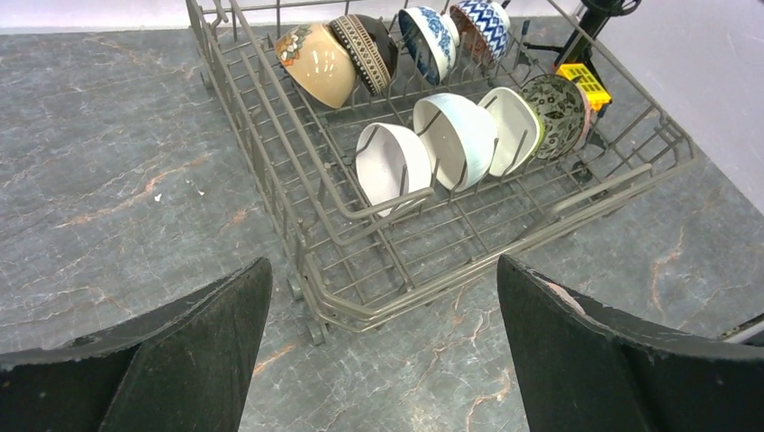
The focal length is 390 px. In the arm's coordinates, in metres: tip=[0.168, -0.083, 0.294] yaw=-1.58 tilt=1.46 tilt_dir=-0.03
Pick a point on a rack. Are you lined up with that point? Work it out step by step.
Rack: pixel (377, 265)
Where the gripper would land if lowered straight down: (330, 390)
Offset right in the picture: about 0.047 m
Offset up in the picture: about 0.141 m
Picture right, in the arm's axes = (cos(yaw), sin(yaw)) = (cos(-1.58), sin(-1.58)) = (-0.009, -1.000)
Picture up, in the arm's axes = (-sin(yaw), cos(yaw)) = (1.000, -0.009)
Move = offset right * picture right + offset up * picture up = 0.047 * (-0.009, -1.000) + 0.141 * (1.000, -0.009) = (0.141, -0.048) m
Target = tip + move = (0.168, -0.083) + (0.141, -0.048) = (0.309, -0.131) m
Distance to move = sqrt(0.141^2 + (-0.048)^2) = 0.149 m
Lined up (within 0.02 m)? 0.149 >= 0.02, so no
